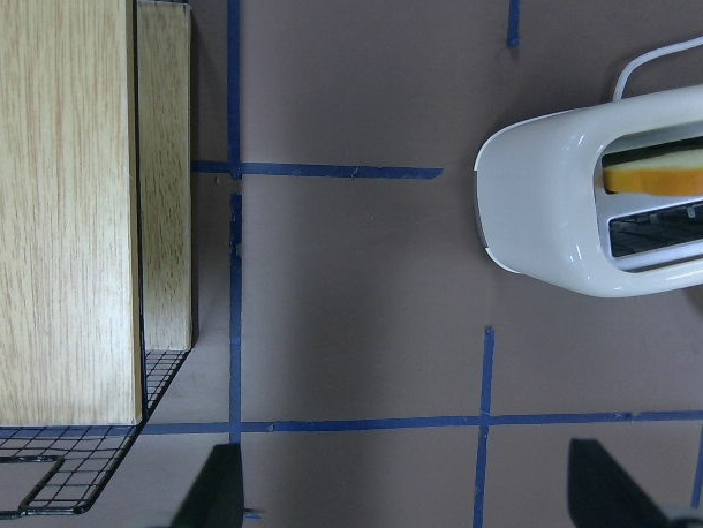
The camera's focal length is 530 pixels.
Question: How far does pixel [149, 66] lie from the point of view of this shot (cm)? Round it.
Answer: That's 43 centimeters.

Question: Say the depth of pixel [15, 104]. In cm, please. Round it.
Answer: 28 centimeters from the camera.

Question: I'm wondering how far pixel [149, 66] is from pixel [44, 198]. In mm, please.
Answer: It's about 191 millimeters.

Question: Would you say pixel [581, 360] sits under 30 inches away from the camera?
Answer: yes

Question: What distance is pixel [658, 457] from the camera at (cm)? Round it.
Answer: Close to 55 centimeters.

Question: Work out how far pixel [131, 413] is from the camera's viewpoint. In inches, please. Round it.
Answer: Depth: 12 inches.

